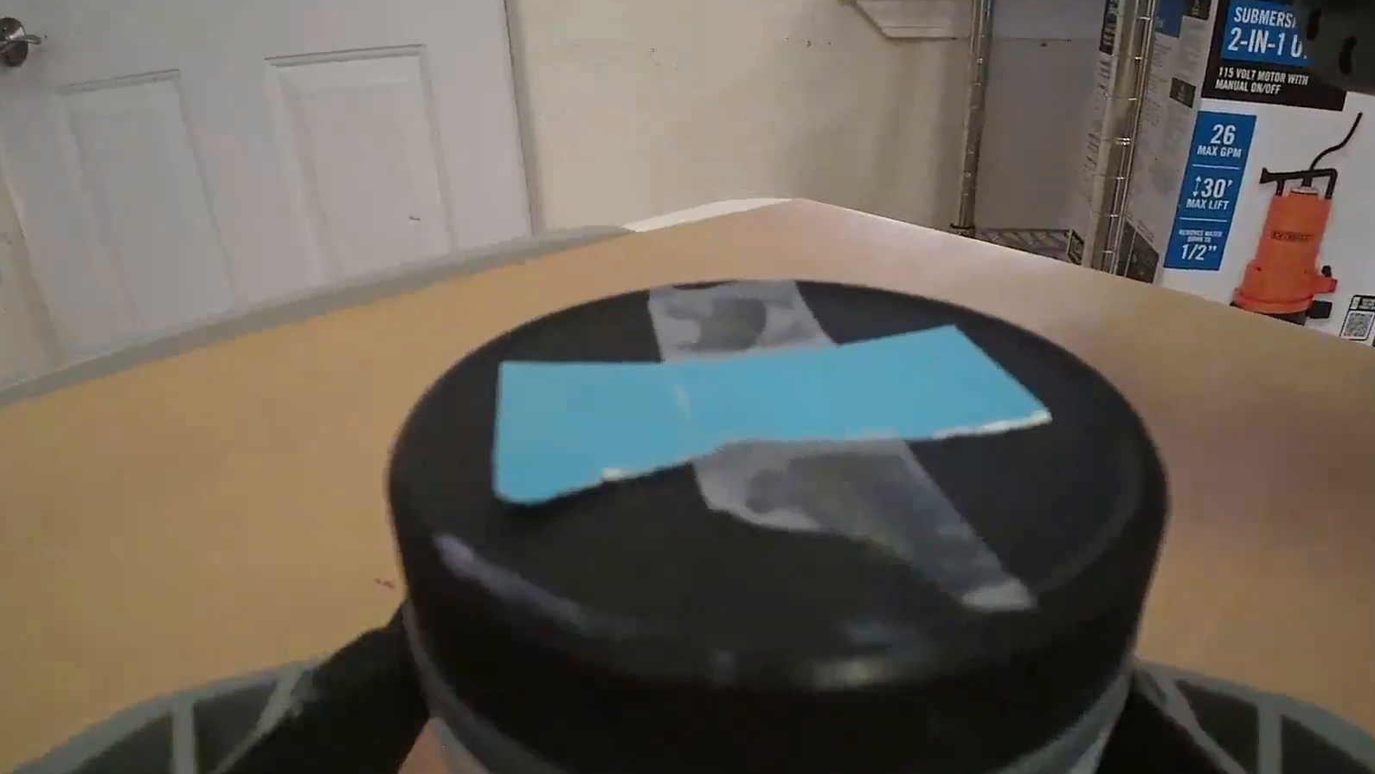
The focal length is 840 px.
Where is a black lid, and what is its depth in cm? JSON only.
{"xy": [690, 655], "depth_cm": 5.1}
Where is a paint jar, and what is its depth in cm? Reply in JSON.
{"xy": [774, 709], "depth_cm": 5.1}
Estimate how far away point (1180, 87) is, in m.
0.576
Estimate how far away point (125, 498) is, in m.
0.200
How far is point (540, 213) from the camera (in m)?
1.101
